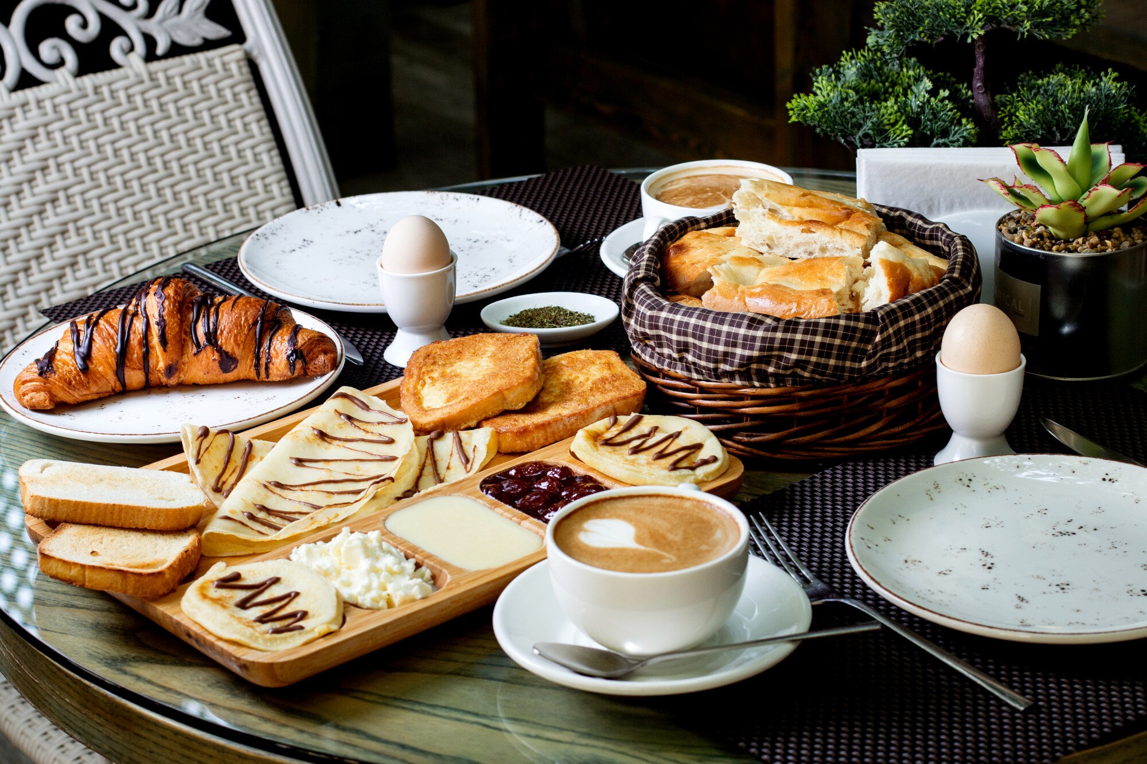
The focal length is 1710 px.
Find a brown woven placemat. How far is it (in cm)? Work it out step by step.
Location: (577, 271)
Opposite edges: (49, 317), (636, 216)
Apparent size = sqrt((636 - 49)**2 + (317 - 216)**2) = 596 px
Real size ~ 43.1 cm
Depth = focal length * real size / apparent size = 1710 * 43.1 / 596 = 123.7 cm
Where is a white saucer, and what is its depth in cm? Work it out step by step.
Location: (675, 678)
Opposite edges: (496, 637), (806, 630)
Apparent size = sqrt((806 - 496)**2 + (637 - 630)**2) = 310 px
Real size ~ 14.2 cm
Depth = focal length * real size / apparent size = 1710 * 14.2 / 310 = 78.3 cm
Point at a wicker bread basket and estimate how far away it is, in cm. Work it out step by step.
Location: (800, 356)
Opposite edges: (635, 359), (938, 349)
Apparent size = sqrt((938 - 635)**2 + (359 - 349)**2) = 303 px
Real size ~ 16.6 cm
Depth = focal length * real size / apparent size = 1710 * 16.6 / 303 = 93.7 cm
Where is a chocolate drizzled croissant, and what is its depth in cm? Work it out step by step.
Location: (173, 345)
Opposite edges: (17, 375), (327, 336)
Apparent size = sqrt((327 - 17)**2 + (375 - 336)**2) = 312 px
Real size ~ 18.9 cm
Depth = focal length * real size / apparent size = 1710 * 18.9 / 312 = 103.6 cm
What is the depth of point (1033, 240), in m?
0.989
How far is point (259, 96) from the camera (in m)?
1.470
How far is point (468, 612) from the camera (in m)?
0.830
